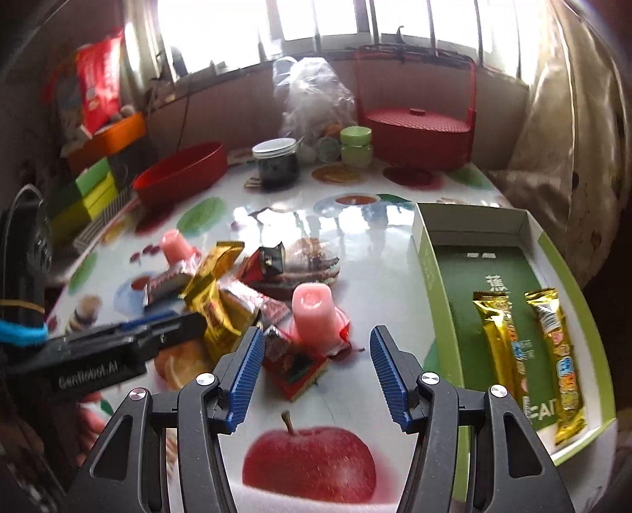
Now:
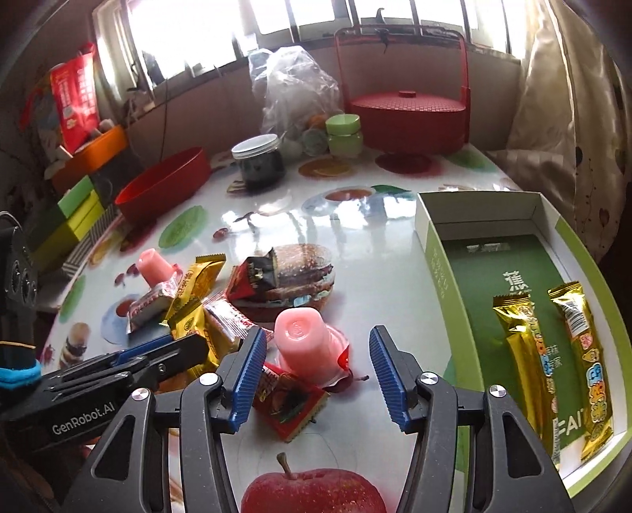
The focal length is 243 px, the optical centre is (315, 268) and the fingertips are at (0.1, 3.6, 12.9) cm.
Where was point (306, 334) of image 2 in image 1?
[318, 304]
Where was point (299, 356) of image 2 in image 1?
[310, 323]
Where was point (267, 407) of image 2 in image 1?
[278, 367]
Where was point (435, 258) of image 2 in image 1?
[426, 258]
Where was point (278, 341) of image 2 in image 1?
[294, 308]
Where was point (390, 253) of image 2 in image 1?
[388, 252]
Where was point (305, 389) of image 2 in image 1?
[310, 356]
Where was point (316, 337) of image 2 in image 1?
[324, 309]
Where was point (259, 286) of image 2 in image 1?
[267, 271]
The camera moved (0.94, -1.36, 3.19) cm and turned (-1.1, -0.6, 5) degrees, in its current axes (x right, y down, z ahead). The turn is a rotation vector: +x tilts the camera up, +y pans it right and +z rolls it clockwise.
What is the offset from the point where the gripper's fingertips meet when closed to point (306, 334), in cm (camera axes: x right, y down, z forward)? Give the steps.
Match in image 1: (318, 304)
Lens distortion: small
Without the rotation = (318, 304) rotated by (1.1, 0.6, -5) degrees = (323, 299)
Shift in y = 299 − 334 = -35 px
Pixels from centre = 299 − 268 = 31 px
Depth = (focal length × move down − pixels from centre × move ahead) ÷ shift = (243 × (-1.36) − 31 × 3.19) ÷ (-35) = (-330.48 − 98.89) ÷ (-35) = -429.37 ÷ (-35) = 12.3 cm
Right of the camera ≈ -0.5 cm
Down from the camera ≈ 3.5 cm
Offset = (right, down, depth) − fingertips = (-0.5, 3.5, 12.3) − (0.1, 3.6, 12.9) = (-0.6, -0.1, -0.6) cm
Between the fingers? yes
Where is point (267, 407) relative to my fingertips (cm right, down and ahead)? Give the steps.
Match in image 1: (278, 367)
Lens distortion: too large to triangulate
Depth ≈ 12.0 cm
Right of the camera ≈ -2.7 cm
Down from the camera ≈ 7.9 cm
Offset = (right, down, depth) − fingertips = (-2.7, 7.9, 12.0) − (0.1, 3.6, 12.9) = (-2.8, 4.3, -0.9) cm
Between the fingers? no
